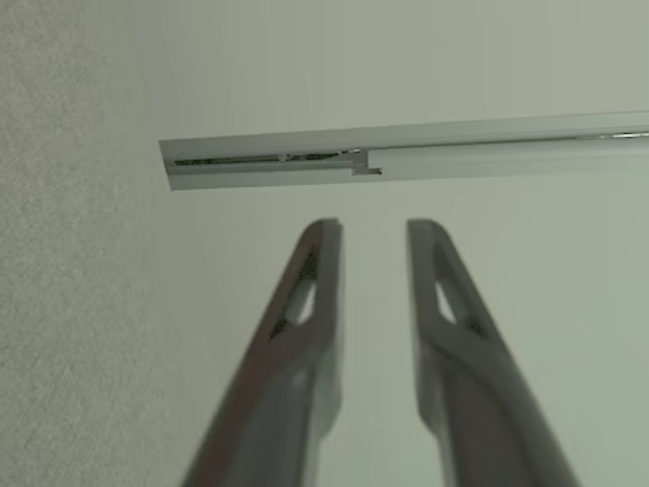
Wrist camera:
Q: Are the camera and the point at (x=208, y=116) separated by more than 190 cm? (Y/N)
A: N
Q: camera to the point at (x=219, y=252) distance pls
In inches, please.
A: That's 33.3 in.
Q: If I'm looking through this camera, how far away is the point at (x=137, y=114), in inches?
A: The point at (x=137, y=114) sits about 15.8 in away.
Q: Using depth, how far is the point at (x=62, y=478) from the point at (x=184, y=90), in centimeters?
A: Straight line: 54.7 cm.
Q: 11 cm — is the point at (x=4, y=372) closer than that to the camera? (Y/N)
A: N
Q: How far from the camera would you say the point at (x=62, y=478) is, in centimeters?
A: Around 27.4 cm.
